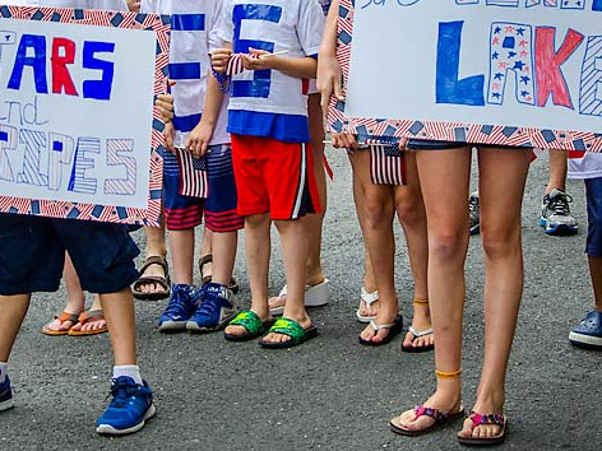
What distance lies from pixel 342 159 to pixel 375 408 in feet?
17.7

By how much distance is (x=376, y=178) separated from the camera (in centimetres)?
557

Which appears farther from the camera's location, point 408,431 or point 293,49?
point 293,49

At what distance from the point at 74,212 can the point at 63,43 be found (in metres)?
0.58

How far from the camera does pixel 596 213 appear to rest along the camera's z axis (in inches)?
219

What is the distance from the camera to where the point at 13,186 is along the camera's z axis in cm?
485

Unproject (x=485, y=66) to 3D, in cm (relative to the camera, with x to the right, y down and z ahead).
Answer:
(60, -51, 448)

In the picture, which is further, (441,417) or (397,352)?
(397,352)

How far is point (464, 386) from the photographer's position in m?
5.19

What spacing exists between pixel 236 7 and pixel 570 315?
1.99 m

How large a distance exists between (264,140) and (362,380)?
112 cm

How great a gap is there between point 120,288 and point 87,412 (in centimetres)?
47

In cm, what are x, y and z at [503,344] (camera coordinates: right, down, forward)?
(67, 39, 460)

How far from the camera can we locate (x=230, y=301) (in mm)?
6164

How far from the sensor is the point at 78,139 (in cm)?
476

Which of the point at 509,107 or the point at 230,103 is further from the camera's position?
the point at 230,103

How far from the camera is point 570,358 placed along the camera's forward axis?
18.1 ft

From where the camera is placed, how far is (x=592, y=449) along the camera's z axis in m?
4.52

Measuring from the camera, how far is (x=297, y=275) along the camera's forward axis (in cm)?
582

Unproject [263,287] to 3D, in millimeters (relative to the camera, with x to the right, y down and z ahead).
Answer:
(-159, 262, 5969)

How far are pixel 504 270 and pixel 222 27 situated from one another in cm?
183
